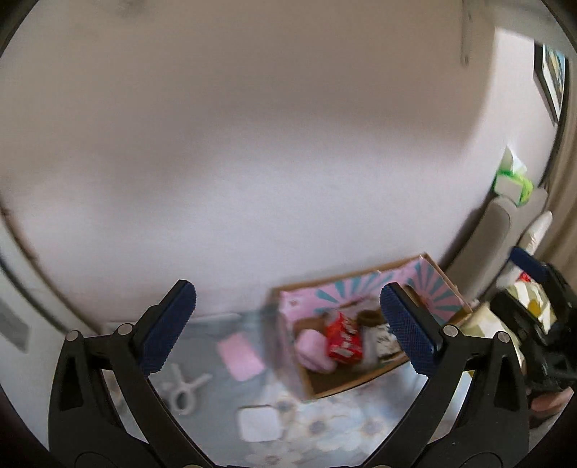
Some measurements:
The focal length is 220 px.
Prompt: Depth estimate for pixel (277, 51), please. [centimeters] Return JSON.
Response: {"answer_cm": 15.0}

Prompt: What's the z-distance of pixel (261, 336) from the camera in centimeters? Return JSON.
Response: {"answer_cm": 36.2}

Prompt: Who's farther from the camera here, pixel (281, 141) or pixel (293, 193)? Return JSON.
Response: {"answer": "pixel (293, 193)"}

